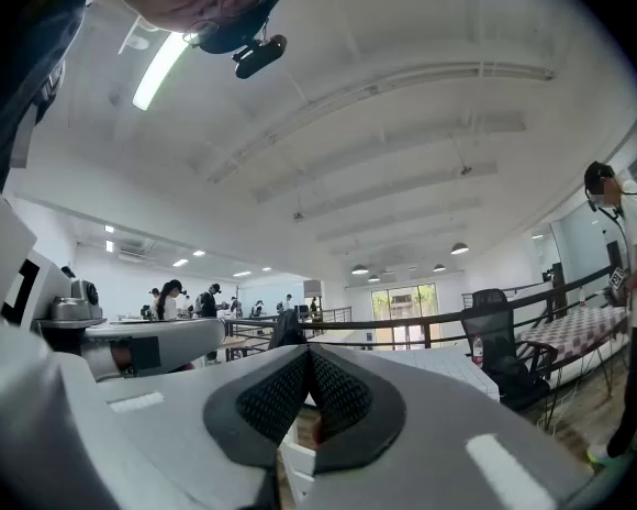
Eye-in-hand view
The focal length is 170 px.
Prompt: What depth would a depth sensor at the camera report for the table seen at 442,364, in centimeters? Roughly is fine. Write numbers in words.
Response: Eighty centimetres.

